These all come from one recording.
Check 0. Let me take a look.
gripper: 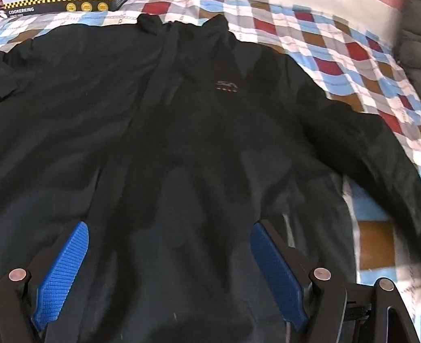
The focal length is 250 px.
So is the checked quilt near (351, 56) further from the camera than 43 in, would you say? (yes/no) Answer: No.
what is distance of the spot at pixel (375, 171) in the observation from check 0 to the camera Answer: 10.4 in.
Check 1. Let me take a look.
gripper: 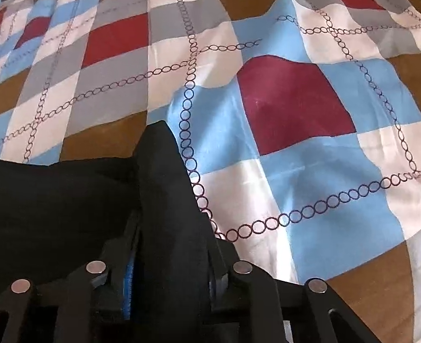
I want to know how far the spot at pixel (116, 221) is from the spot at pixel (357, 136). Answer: 6.2 in.
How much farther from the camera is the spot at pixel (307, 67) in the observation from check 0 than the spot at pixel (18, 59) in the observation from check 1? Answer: 10.7 in.
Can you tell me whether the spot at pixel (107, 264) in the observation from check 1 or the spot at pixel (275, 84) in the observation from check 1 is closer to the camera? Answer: The spot at pixel (107, 264) in the observation from check 1.
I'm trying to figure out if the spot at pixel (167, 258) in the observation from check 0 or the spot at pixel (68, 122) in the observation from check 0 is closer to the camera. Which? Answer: The spot at pixel (167, 258) in the observation from check 0.
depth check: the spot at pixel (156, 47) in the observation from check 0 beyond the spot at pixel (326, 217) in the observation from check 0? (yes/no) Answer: Yes.
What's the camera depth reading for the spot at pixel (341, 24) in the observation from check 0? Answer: 26.6 in.
